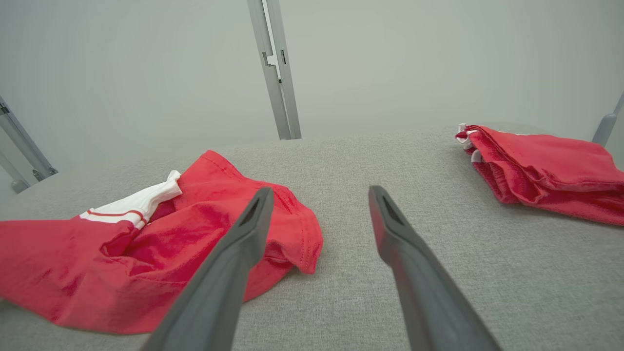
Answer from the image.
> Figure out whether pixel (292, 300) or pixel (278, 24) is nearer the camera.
pixel (292, 300)
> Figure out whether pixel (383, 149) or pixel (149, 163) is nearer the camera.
pixel (383, 149)
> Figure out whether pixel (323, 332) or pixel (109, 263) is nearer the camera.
pixel (323, 332)
